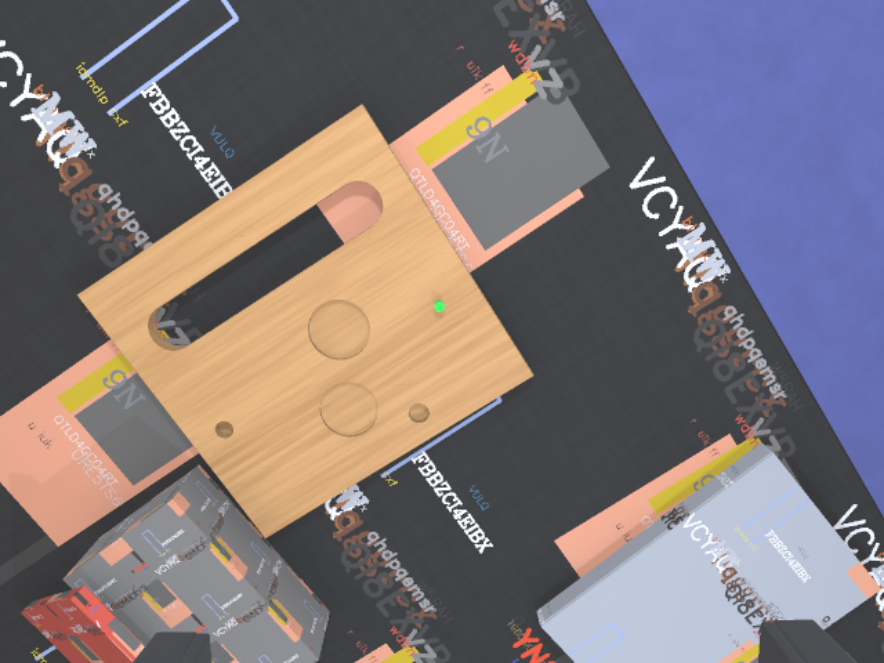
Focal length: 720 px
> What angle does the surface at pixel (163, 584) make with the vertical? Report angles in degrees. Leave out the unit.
90
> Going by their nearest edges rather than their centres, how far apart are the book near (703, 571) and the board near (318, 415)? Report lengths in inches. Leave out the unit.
6
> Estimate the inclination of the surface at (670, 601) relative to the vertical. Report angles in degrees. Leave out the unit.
90
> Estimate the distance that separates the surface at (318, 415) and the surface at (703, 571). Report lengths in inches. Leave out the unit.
11
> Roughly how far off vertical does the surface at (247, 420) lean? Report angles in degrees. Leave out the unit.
90
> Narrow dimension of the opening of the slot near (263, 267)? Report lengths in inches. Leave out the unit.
1
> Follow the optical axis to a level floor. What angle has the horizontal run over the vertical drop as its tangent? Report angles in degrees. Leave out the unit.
13
